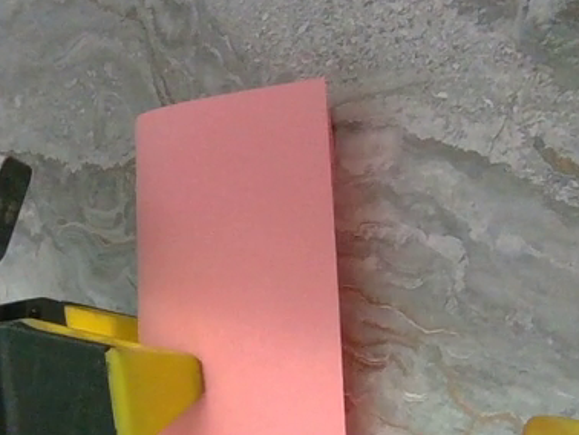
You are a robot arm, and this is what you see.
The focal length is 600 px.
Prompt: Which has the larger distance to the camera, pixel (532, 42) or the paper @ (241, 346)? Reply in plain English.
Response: Probably the paper @ (241, 346).

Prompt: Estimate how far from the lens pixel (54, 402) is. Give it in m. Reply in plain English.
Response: Estimated at 0.174 m.

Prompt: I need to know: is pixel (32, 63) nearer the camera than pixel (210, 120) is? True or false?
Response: False

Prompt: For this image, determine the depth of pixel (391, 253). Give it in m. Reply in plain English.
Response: About 0.201 m from the camera.

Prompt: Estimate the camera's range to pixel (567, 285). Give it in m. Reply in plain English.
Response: Close to 0.165 m.

